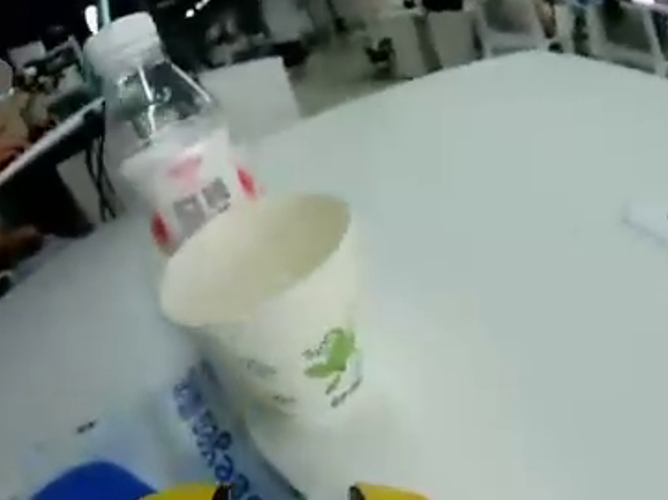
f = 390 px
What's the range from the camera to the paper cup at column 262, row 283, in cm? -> 12.0 centimeters from the camera.
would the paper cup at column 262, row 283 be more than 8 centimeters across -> no
